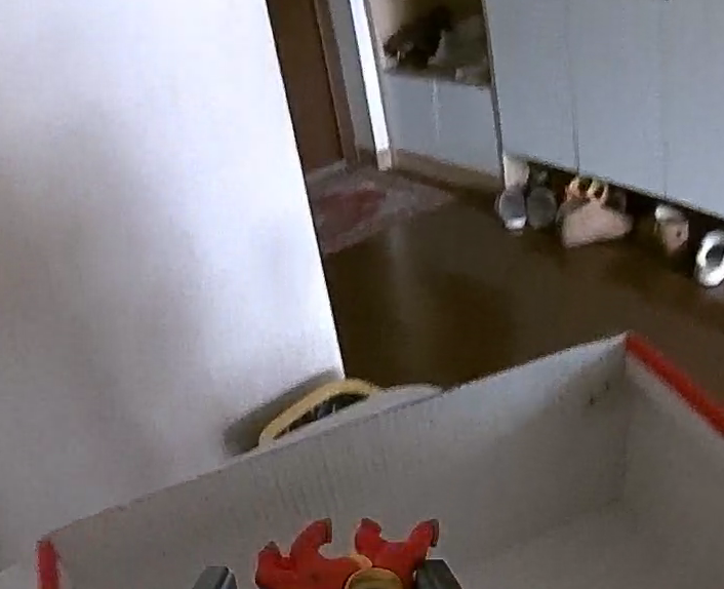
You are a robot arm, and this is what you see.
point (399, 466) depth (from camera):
0.31 meters.
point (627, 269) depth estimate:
2.04 meters.
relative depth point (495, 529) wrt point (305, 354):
-0.95 meters.
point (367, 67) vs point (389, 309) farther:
Point (367, 67).
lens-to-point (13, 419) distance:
1.01 meters.
